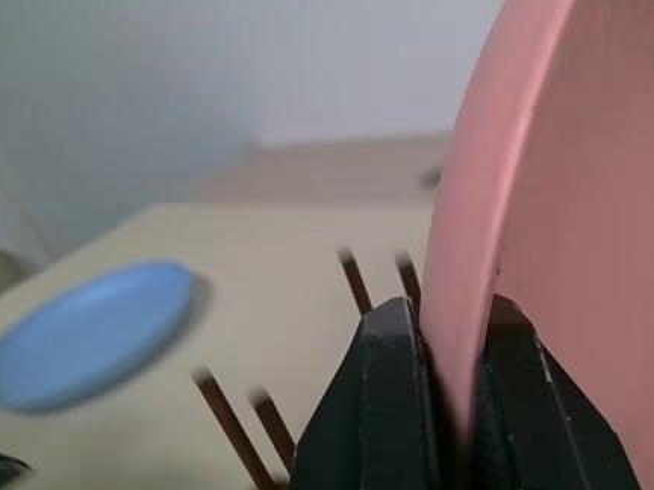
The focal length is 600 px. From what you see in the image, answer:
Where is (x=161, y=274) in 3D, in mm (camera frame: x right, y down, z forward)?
(-154, 28, 574)

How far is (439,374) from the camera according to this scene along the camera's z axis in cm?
7.1

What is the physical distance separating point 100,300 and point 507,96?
1.908 ft

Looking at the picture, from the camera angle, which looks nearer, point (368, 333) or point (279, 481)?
point (368, 333)

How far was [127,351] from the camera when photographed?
0.474m

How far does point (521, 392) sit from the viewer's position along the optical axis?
6.4 cm

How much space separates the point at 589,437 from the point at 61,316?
0.599 metres

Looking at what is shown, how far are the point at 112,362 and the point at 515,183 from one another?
0.447m

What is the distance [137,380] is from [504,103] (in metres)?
0.431

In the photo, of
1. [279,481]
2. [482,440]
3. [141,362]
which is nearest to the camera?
[482,440]

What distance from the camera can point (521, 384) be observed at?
65 millimetres

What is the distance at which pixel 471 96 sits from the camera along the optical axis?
3.13 inches

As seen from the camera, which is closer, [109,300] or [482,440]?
[482,440]

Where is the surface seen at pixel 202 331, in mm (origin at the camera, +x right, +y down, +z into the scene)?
(-99, 70, 483)

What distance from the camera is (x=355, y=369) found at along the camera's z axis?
7.1 cm

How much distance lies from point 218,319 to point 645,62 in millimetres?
397

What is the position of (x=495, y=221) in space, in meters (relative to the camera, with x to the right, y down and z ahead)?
(0.019, -0.003, 0.066)

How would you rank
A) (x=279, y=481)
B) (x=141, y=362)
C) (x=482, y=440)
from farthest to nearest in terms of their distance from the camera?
(x=141, y=362) > (x=279, y=481) > (x=482, y=440)

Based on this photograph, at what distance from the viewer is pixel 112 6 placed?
0.939 m

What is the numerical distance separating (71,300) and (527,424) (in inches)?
23.99

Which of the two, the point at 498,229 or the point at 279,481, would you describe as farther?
the point at 279,481

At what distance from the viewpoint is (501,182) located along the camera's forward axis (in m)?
0.066

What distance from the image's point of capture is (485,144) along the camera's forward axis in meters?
0.070
